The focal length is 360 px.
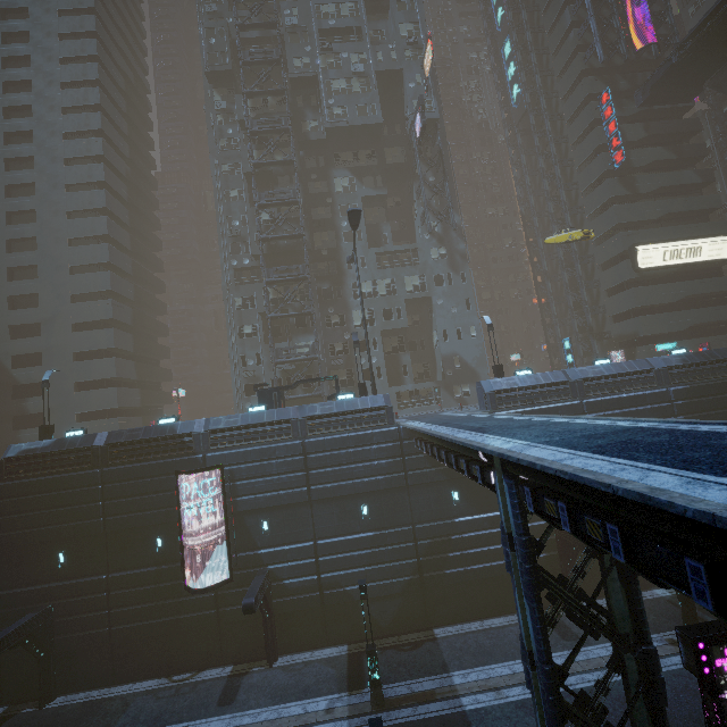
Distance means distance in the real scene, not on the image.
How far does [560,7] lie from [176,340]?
71835 millimetres

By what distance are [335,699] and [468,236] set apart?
217ft

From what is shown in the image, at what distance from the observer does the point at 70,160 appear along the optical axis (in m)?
38.9

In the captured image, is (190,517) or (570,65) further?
(570,65)

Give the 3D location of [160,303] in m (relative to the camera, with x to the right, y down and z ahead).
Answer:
(-26.44, -7.78, 47.41)

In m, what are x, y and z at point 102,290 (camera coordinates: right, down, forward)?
(-26.54, -7.46, 37.00)

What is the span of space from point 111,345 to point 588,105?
56439 millimetres

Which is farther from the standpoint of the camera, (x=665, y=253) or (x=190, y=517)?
(x=665, y=253)

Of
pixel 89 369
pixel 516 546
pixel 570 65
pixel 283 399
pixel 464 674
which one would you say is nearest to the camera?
pixel 516 546

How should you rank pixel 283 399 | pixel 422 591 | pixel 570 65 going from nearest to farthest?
pixel 422 591, pixel 283 399, pixel 570 65

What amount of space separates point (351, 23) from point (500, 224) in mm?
38661

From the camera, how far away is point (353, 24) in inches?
1528

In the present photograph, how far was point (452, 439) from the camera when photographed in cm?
1134

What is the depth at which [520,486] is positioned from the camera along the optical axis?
885 centimetres

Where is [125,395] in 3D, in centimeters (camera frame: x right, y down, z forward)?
(-2433, 331, 3716)

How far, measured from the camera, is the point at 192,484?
21.7 meters

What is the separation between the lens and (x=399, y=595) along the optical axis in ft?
71.2

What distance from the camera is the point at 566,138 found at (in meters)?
43.6

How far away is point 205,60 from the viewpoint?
127 feet

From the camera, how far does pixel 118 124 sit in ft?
140

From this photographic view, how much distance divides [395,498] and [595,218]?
39.0m

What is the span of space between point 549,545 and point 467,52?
87360mm
